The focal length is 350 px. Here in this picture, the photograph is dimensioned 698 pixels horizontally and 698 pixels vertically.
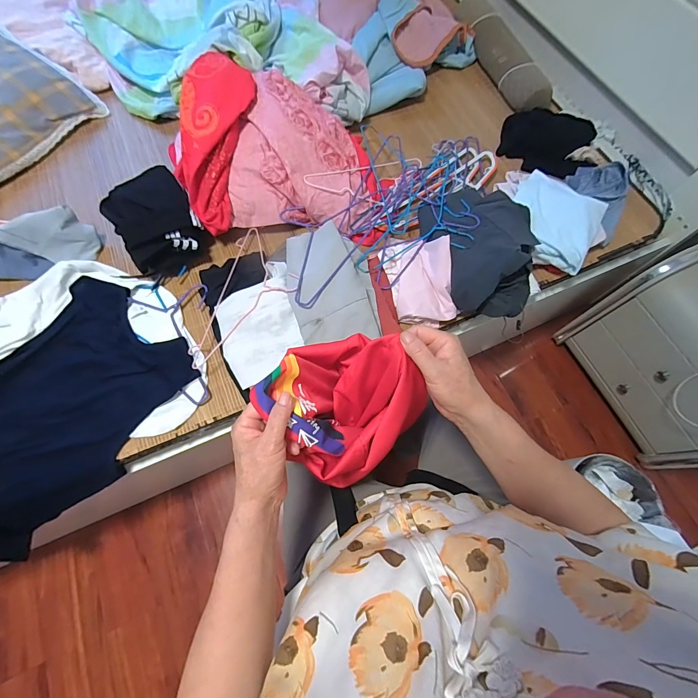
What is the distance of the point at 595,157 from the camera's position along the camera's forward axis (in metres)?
0.915

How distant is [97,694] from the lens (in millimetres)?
843

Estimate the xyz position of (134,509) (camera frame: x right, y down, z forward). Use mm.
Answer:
(-613, 459, 990)

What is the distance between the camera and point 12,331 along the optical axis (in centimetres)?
72.2

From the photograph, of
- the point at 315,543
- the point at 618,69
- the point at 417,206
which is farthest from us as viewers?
the point at 618,69

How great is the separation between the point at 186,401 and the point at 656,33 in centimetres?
168.5

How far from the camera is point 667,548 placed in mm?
291

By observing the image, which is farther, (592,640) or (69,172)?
(69,172)

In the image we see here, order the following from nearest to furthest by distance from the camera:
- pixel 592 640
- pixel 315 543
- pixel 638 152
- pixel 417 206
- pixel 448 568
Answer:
1. pixel 592 640
2. pixel 448 568
3. pixel 315 543
4. pixel 417 206
5. pixel 638 152

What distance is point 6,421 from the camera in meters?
0.646

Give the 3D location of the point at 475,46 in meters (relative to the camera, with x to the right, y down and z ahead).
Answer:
(0.412, -0.985, 1.124)

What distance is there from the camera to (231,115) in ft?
2.504

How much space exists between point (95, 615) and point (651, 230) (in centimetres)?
178.7

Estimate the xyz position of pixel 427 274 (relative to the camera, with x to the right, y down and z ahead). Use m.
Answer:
(0.177, -0.167, 0.775)

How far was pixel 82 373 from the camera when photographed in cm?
69.9

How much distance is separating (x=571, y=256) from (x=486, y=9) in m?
1.008

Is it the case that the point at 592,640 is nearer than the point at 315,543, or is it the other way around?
the point at 592,640

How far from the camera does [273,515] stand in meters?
0.368

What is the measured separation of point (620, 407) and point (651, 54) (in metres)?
1.113

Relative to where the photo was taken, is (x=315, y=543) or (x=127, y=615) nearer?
(x=315, y=543)

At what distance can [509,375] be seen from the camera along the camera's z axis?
1.191 meters

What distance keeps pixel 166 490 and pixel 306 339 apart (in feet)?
2.404

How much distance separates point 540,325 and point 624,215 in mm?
408
